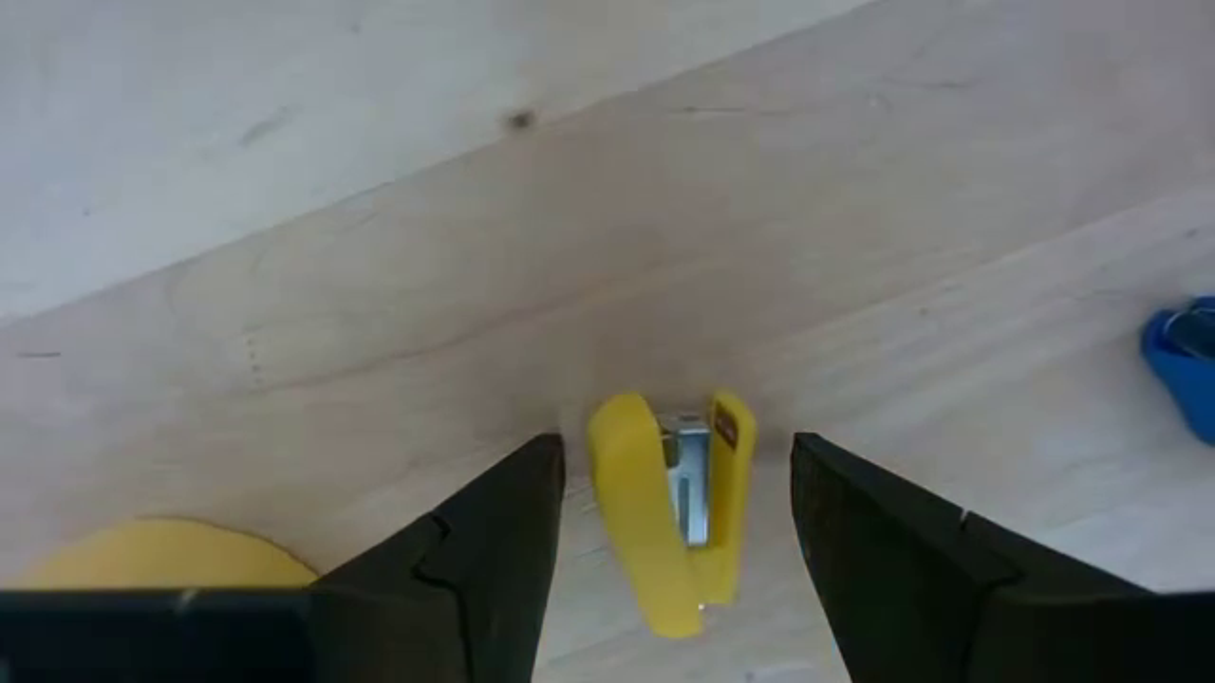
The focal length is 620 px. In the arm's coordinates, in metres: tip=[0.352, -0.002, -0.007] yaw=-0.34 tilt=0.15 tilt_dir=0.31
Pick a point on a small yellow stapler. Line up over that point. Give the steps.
Small yellow stapler: pixel (669, 513)
Spot straight below the gripper: (668, 455)
Offset right in the picture ≈ -0.003 m
Offset up in the picture ≈ -0.003 m
Picture right, in the arm's axes = (cos(yaw), sin(yaw)) = (cos(-0.34), sin(-0.34)) = (0.943, -0.333)
Picture up, in the arm's axes = (-sin(yaw), cos(yaw)) = (0.333, 0.943)
Move = offset right × picture right + offset up × picture up = -0.003 × (0.943, -0.333) + (-0.003) × (0.333, 0.943) = (-0.004, -0.002) m
Target = tip + move = (0.352, -0.002) + (-0.004, -0.002) = (0.348, -0.004) m
Length of the move = √((-0.004)² + (-0.002)²) = 0.004 m
Lined up already (within 0.02 m)? 0.004 < 0.02, so yes
